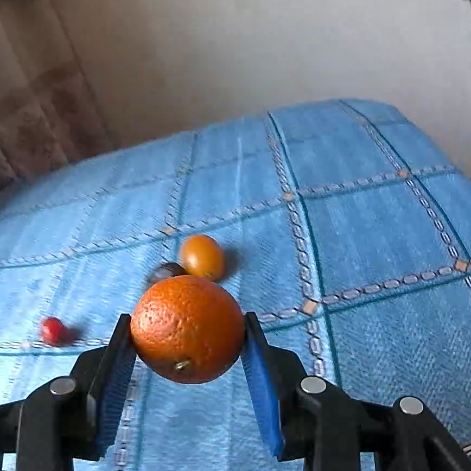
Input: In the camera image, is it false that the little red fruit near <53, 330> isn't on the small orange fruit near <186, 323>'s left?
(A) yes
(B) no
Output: A
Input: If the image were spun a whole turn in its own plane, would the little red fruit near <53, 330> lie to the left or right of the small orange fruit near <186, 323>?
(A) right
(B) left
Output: B
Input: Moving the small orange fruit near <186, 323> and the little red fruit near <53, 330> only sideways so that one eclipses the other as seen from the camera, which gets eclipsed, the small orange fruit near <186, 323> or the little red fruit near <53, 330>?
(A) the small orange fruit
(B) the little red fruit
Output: B
